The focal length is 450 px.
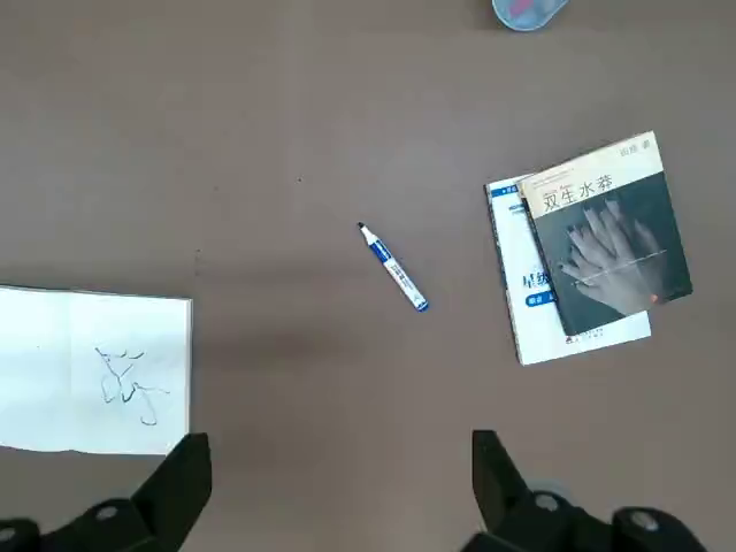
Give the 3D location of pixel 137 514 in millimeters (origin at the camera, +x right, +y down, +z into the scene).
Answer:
(-55, 56, 104)

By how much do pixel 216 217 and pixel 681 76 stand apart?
0.596m

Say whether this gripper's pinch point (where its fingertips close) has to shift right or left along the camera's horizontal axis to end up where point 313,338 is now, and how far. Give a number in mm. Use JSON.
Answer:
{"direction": "left", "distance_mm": 64}

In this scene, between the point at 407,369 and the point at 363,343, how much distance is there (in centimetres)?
6.8

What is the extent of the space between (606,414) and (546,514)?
0.598m

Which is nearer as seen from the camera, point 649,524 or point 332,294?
point 649,524

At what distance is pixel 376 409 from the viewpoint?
59.0cm

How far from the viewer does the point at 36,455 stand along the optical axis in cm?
58.6

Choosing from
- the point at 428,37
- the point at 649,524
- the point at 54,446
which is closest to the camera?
the point at 649,524

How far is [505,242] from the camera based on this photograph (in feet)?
1.816

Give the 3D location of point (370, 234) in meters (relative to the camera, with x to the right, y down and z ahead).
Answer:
(0.002, -0.054, 0.553)

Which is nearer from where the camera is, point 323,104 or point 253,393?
point 323,104

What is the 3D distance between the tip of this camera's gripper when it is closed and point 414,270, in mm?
420

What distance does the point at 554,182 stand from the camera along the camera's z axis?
0.530m

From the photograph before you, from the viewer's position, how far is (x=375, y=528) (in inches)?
24.16

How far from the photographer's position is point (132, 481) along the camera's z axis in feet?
1.952

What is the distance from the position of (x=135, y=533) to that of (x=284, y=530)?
1.964 ft

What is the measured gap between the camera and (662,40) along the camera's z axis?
0.534m

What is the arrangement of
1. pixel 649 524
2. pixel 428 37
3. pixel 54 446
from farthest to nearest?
pixel 54 446 > pixel 428 37 > pixel 649 524

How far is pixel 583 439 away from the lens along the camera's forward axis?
1.978ft

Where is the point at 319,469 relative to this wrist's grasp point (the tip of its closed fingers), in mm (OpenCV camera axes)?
(-60, 205, 445)

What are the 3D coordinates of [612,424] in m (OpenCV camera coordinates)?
(0.330, 0.200, 0.601)

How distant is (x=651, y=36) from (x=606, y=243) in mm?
255

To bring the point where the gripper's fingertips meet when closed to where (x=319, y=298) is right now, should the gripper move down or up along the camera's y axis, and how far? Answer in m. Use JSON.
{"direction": "up", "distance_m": 0.029}

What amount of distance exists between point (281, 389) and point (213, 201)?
0.835ft

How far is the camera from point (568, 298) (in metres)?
0.556

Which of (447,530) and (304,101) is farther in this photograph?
(447,530)
